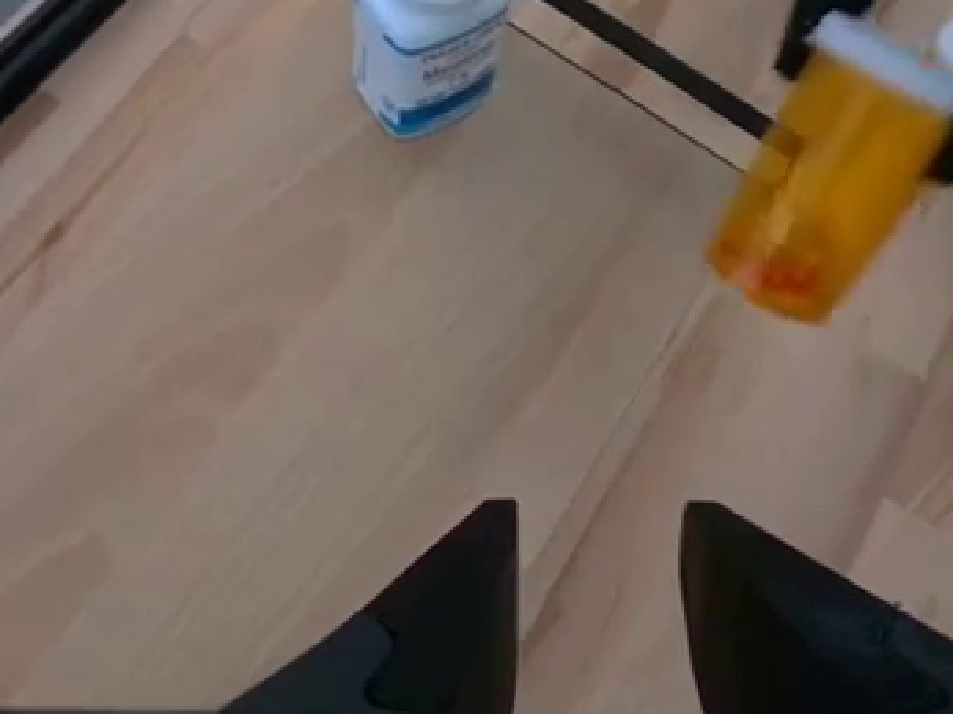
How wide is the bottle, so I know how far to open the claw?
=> Maybe 3.8 cm.
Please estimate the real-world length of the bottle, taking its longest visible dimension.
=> I'd guess 6.8 cm.
